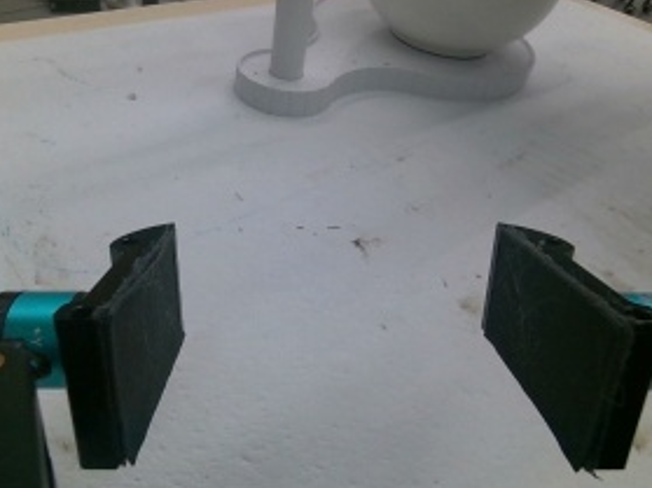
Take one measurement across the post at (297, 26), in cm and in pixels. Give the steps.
Real size ≈ 2.2 cm
Edge pixels: (274, 24), (313, 28)
Size in the image = √((313 − 274)² + (28 − 24)²) = 39 px
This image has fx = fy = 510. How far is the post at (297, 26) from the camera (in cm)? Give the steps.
Distance = focal length × real size / size in the image = 510 × 2.2 / 39 = 28.8 cm
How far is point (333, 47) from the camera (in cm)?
33.4
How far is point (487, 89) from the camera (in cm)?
33.6
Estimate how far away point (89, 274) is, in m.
0.182
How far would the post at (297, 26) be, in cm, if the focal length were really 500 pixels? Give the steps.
Distance = focal length × real size / size in the image = 500 × 2.2 / 39 = 28.2 cm
